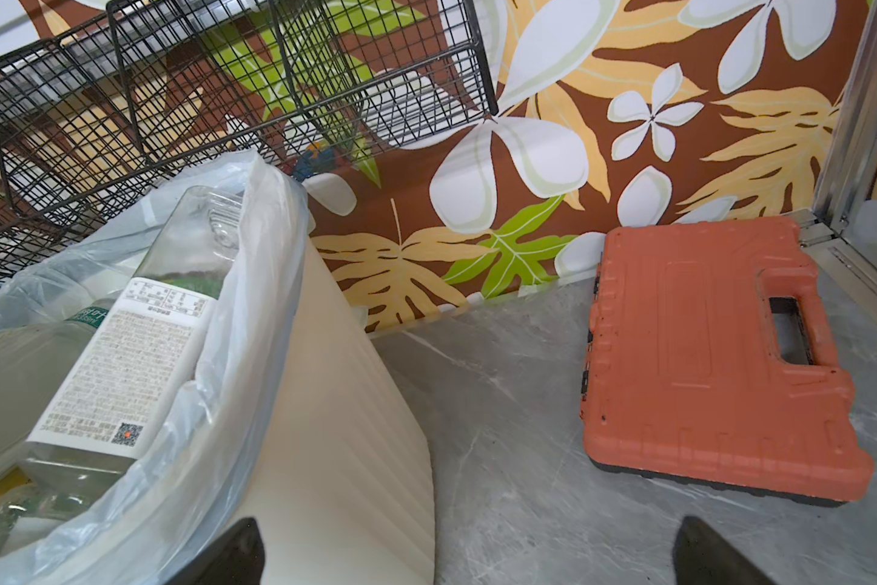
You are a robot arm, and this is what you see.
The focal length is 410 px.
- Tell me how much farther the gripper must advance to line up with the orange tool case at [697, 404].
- Around 20.1 cm to go.
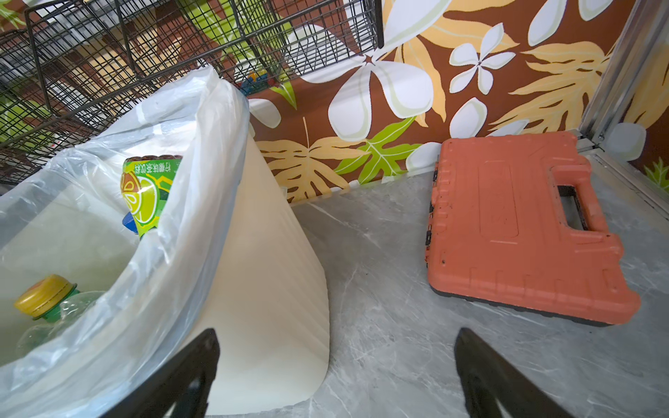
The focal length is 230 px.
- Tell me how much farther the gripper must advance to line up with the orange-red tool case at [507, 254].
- Around 16.8 cm to go.
